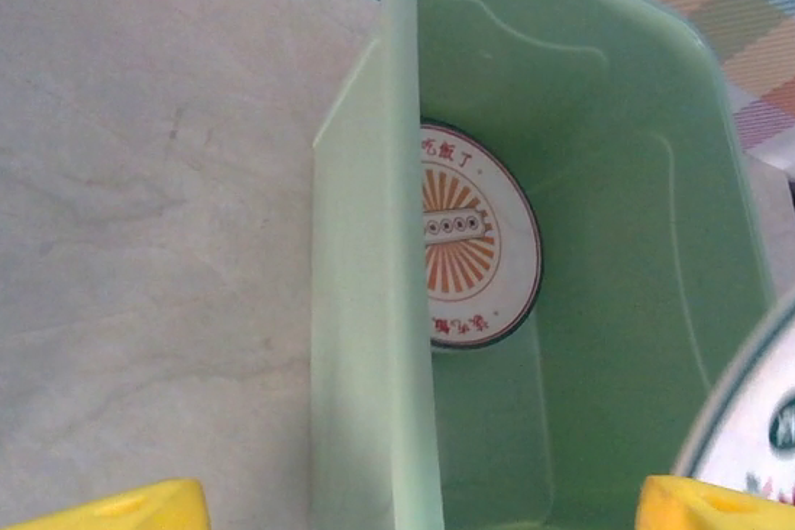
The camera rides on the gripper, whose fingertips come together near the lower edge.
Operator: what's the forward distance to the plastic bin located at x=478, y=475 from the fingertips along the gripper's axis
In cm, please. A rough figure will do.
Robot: About 26 cm.
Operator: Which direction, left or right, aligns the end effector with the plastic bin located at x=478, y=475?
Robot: right
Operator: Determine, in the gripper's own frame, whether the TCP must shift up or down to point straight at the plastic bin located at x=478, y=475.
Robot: Down.
